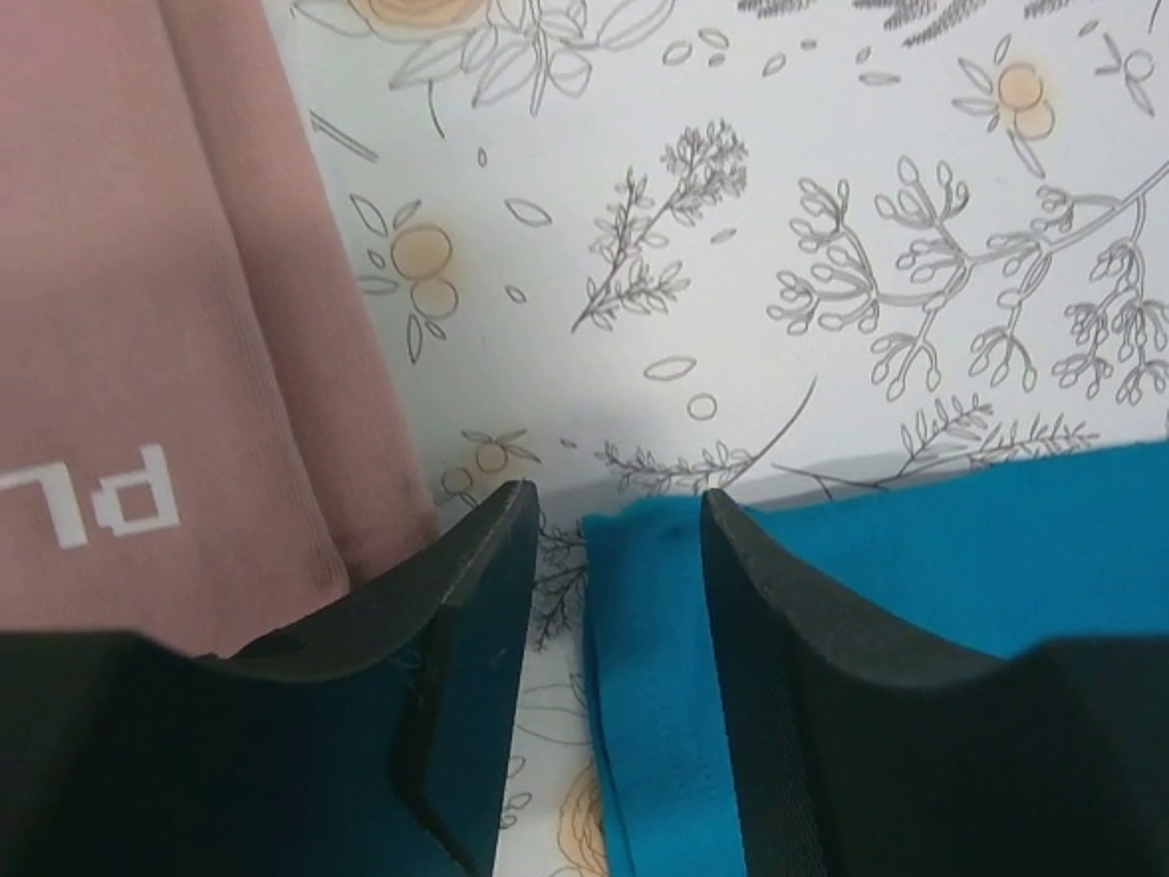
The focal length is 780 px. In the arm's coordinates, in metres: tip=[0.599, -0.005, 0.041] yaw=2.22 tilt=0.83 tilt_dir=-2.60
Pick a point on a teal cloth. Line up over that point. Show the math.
Teal cloth: at (1144, 538)
Where the gripper would land: (601, 484)
Gap right in the image ≈ 0.129 m
Gap up in the image ≈ -0.015 m
Image right, in the arm's axes = (cos(yaw), sin(yaw)) = (cos(2.22), sin(2.22)) = (-0.605, 0.797)
Image up, in the arm's axes = (-sin(yaw), cos(yaw)) = (-0.797, -0.605)
Move = gap right · image right + gap up · image up = 0.129 · (-0.605, 0.797) + (-0.015) · (-0.797, -0.605) = (-0.066, 0.112) m
Target = tip + move = (0.599, -0.005) + (-0.066, 0.112) = (0.533, 0.107) m
Length of the move = √((-0.066)² + 0.112²) = 0.130 m
Lined up to begin with (within 0.02 m)? 0.130 ≥ 0.02, so no
